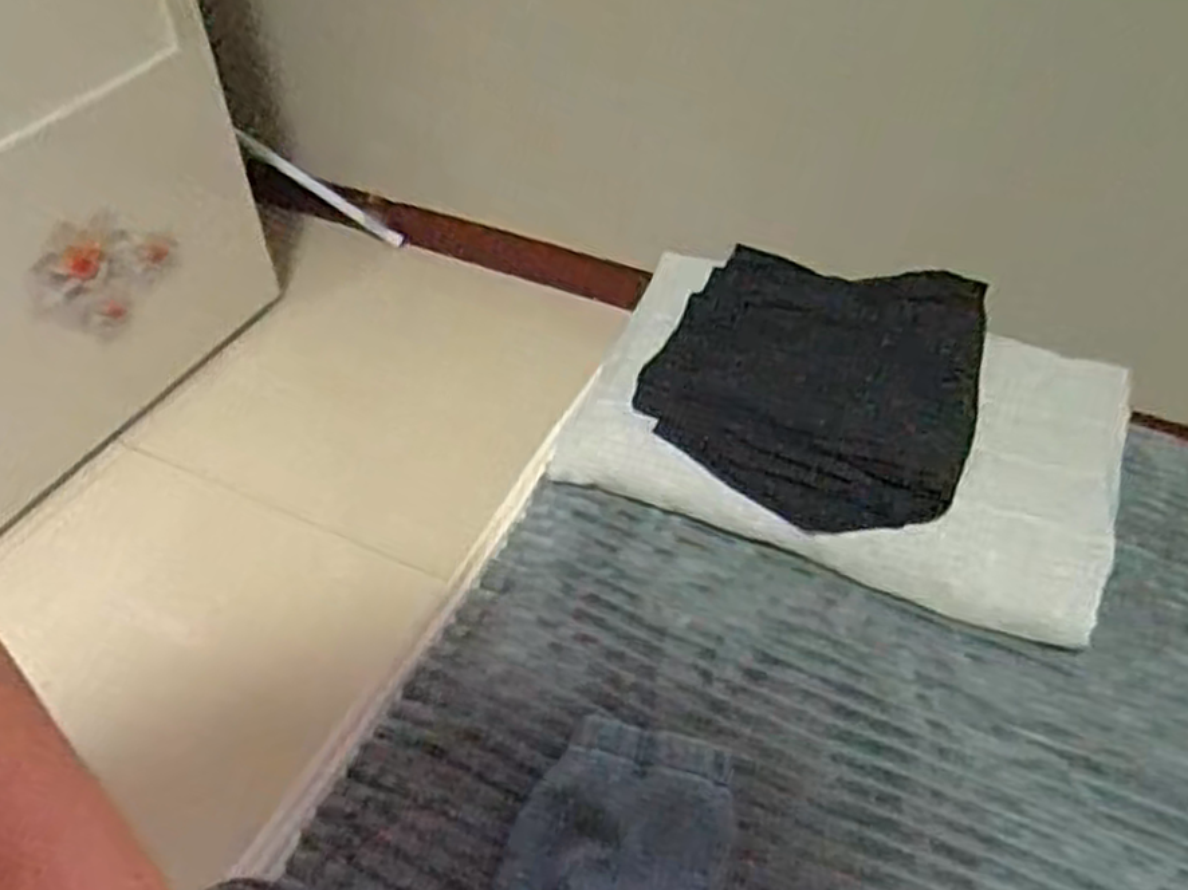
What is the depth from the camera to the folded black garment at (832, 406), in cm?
93.9
